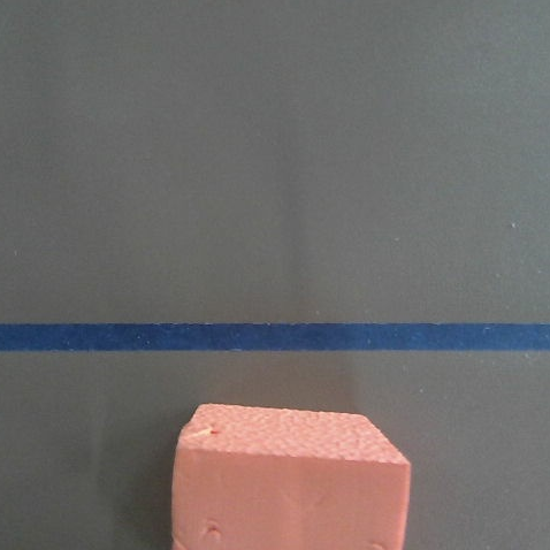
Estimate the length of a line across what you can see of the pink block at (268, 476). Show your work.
Actual size ≈ 5.9 cm
Opposite edges: (174, 476), (409, 476)
Size in pixels = 409 - 174 = 235 px
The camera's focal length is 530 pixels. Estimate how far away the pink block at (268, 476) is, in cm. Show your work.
Distance from the camera = focal length * actual size / size in pixels = 530 * 5.9 / 235 = 13.3 cm
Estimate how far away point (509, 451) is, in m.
0.19
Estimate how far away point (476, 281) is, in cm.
19.2
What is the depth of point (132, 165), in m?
0.20
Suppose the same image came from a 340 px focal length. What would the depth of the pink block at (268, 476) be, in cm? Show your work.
Distance from the camera = focal length * actual size / size in pixels = 340 * 5.9 / 235 = 8.5 cm
